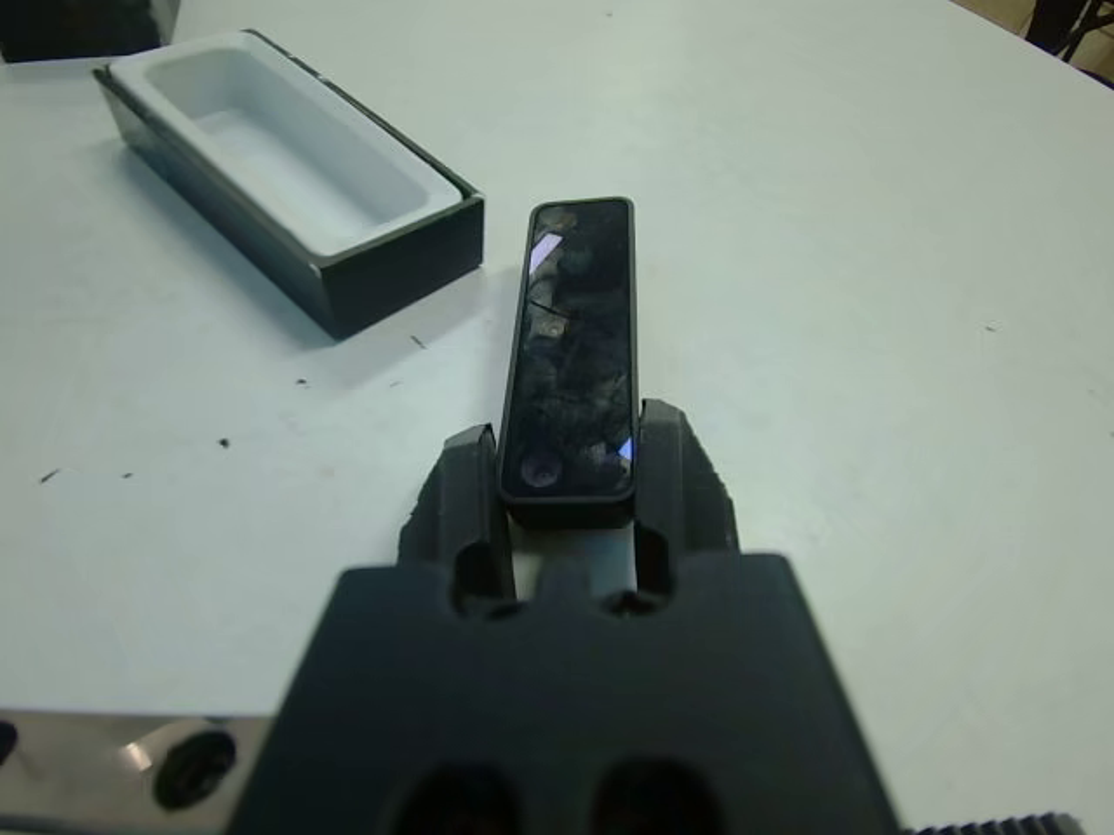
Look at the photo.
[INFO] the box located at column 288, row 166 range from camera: 14.8 cm
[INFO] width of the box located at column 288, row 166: 5.1 cm
